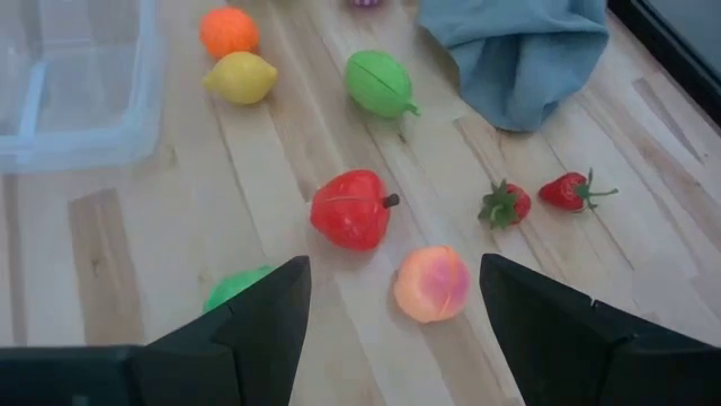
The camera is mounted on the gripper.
The estimated width of the peach-coloured toy fruit at 434,277 is 5.1 centimeters.
The estimated width of the bright green toy veg at 379,85 is 5.5 centimeters.
From the camera's viewpoint, the closer of the lemon at 241,78 and the peach-coloured toy fruit at 434,277 is the peach-coloured toy fruit.
The distance from the peach-coloured toy fruit at 434,277 to the grey cloth at 524,45 is 23.1 centimeters.
